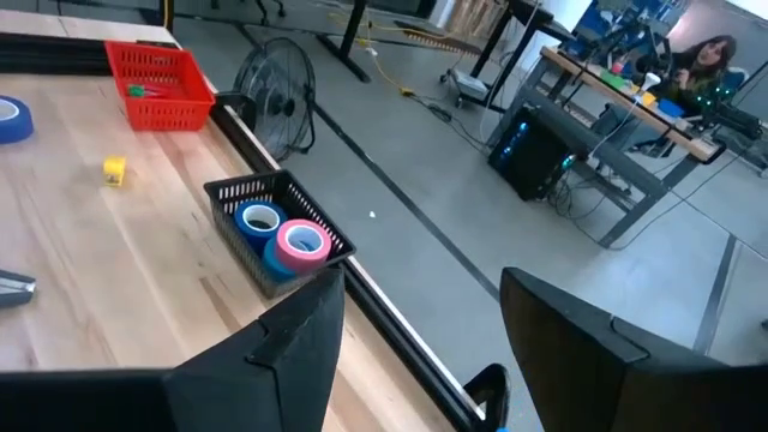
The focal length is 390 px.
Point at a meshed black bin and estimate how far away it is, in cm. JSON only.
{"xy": [276, 187], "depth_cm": 50.8}
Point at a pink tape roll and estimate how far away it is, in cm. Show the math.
Location: (303, 235)
Edges: (277, 246), (330, 246)
Apparent size = 330 - 277 = 53 px
Actual size ~ 5.8 cm
Depth = focal length * actual size / apparent size = 390 * 5.8 / 53 = 42.7 cm
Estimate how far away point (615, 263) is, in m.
2.675
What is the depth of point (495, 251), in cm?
220.9
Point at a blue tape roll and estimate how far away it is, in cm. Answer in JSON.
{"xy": [17, 127], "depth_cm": 43.2}
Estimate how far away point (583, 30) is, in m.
3.052
